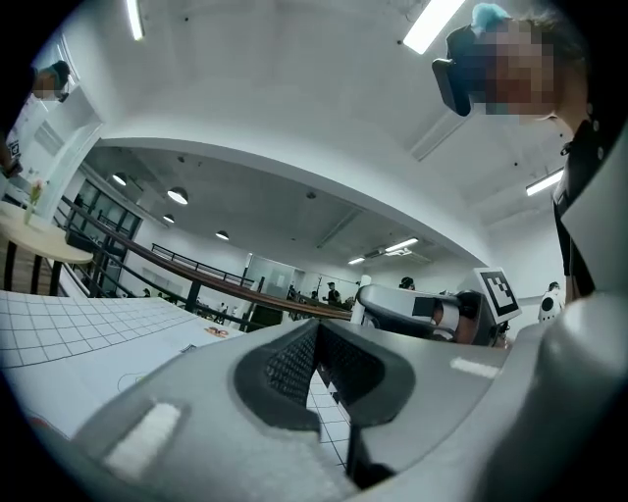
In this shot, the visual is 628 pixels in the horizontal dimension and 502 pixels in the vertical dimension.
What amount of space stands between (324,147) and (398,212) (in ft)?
3.565

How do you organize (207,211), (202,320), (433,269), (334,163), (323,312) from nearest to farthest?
(202,320) < (323,312) < (334,163) < (433,269) < (207,211)

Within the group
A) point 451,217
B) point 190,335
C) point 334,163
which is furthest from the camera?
point 451,217

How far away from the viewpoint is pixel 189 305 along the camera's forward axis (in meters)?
0.818

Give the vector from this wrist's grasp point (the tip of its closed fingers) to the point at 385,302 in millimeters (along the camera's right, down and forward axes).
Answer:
(61, 1, 24)

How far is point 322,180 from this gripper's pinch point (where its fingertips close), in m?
1.425

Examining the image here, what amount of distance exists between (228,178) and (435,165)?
4.437 meters

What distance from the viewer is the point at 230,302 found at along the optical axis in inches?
190.32

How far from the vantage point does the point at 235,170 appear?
2941 millimetres

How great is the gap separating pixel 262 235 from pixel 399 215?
14.350ft

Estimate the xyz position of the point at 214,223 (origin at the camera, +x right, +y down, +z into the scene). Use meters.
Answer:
(-3.626, -0.896, 4.671)

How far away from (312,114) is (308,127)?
35.9 centimetres

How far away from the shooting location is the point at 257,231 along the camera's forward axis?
4.865 m

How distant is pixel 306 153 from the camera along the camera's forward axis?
1356 mm

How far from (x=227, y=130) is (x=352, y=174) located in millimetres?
1442

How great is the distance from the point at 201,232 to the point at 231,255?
1.416 meters

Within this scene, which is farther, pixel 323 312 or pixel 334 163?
pixel 334 163

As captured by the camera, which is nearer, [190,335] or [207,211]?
[190,335]

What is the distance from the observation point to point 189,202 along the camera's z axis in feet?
14.077

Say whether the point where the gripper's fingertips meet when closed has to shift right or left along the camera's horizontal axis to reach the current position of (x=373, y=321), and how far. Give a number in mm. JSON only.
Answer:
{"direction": "right", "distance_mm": 57}

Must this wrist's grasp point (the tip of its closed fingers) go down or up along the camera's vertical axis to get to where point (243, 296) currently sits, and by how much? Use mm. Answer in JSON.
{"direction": "down", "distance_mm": 285}

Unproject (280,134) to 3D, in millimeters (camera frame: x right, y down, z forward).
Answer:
(-386, -1232, 1356)

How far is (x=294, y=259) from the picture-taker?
16.526 ft

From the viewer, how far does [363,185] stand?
141.3 cm

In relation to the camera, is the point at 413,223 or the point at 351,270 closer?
the point at 413,223

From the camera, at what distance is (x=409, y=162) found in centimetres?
182.9

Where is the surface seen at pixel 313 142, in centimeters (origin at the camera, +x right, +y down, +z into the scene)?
(-2.4, -117.2, 144.1)
